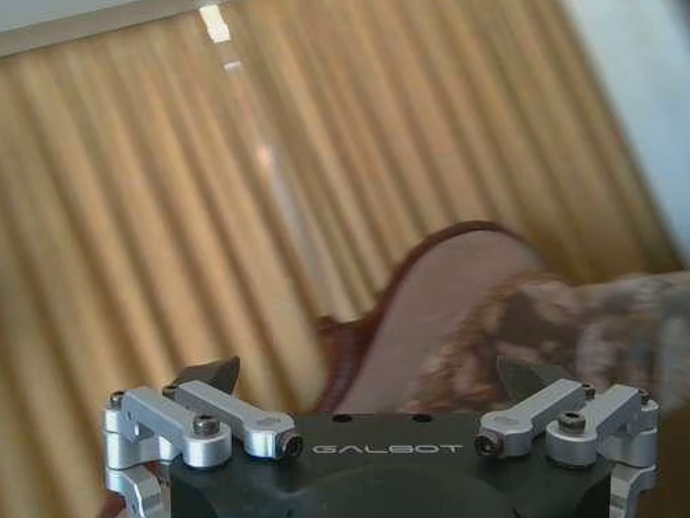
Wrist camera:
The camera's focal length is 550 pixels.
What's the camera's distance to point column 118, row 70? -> 172.9 centimetres
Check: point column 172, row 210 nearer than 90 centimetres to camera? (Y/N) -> N
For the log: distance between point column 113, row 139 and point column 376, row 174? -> 86.2 centimetres
